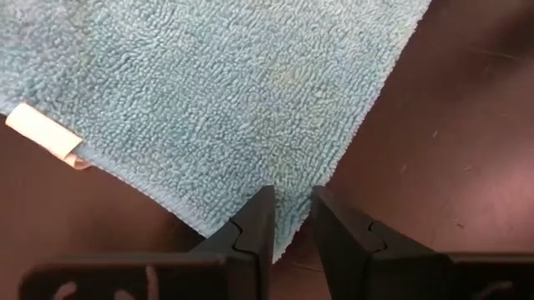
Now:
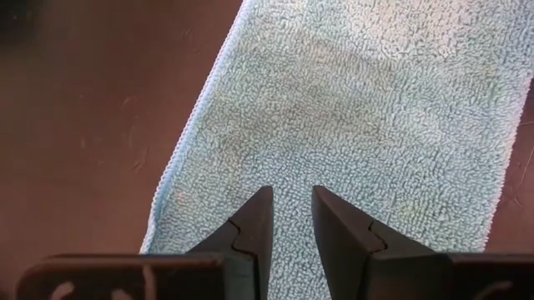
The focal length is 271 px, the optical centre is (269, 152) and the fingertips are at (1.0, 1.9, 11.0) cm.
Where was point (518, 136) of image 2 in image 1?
[418, 28]
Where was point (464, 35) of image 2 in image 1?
out of view
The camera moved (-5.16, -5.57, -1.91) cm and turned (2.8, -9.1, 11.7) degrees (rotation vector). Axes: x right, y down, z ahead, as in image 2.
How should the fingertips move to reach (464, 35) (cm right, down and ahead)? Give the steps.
Same point in image 1: out of view, so can't triangulate
Depth ≈ 14.5 cm
Right of the camera ≈ 10.6 cm
Down from the camera ≈ -6.4 cm
From the fingertips = (right, down, depth) − fingertips = (10.6, -6.4, 14.5) − (1.0, 1.9, 11.0) = (9.6, -8.3, 3.5) cm
Would closing now pinch that exact spot? no
